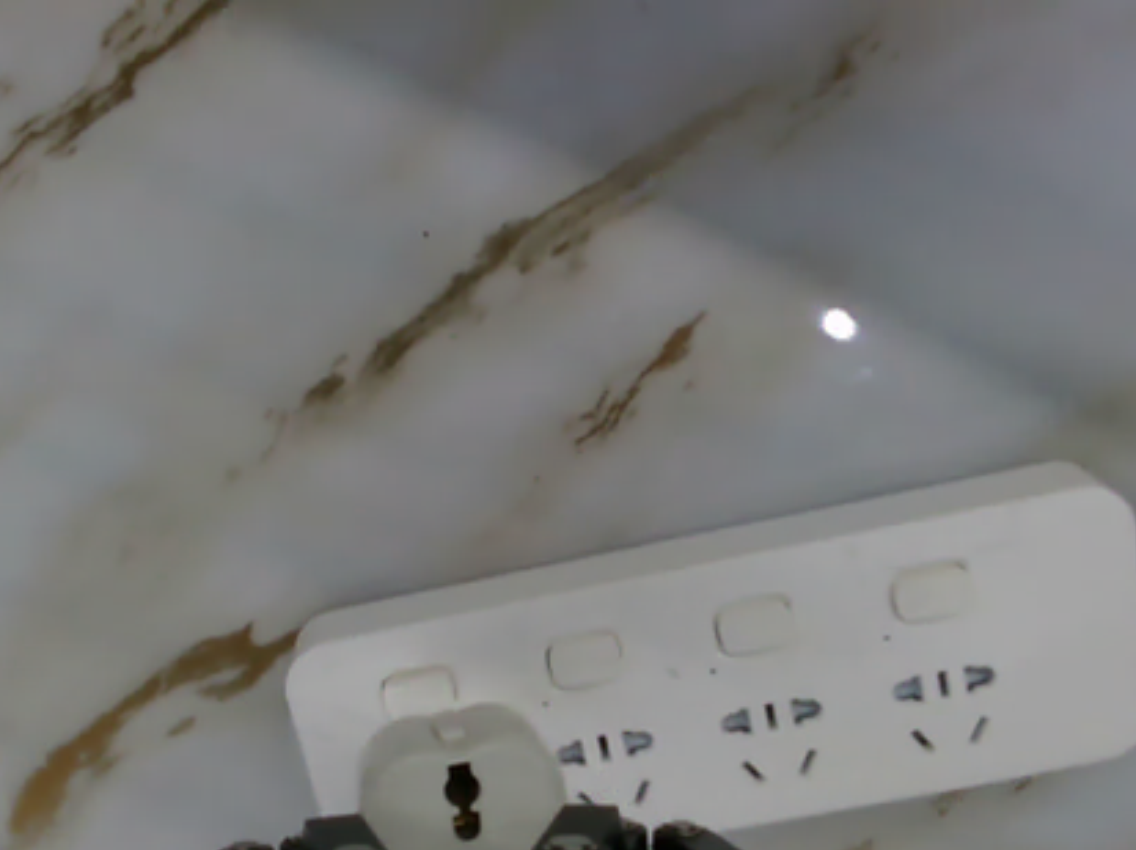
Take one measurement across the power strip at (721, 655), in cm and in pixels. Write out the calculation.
Real size: about 7.7 cm
Opposite edges: (697, 537), (755, 823)
Apparent size = sqrt((755 - 697)^2 + (823 - 537)^2) = 292 px
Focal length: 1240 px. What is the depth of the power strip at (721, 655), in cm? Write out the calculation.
Distance = focal length * real size / apparent size = 1240 * 7.7 / 292 = 32.7 cm
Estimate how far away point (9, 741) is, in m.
0.349
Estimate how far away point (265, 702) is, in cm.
34.5
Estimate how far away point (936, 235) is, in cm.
30.4
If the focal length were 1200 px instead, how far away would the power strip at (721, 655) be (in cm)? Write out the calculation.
Distance = focal length * real size / apparent size = 1200 * 7.7 / 292 = 31.6 cm
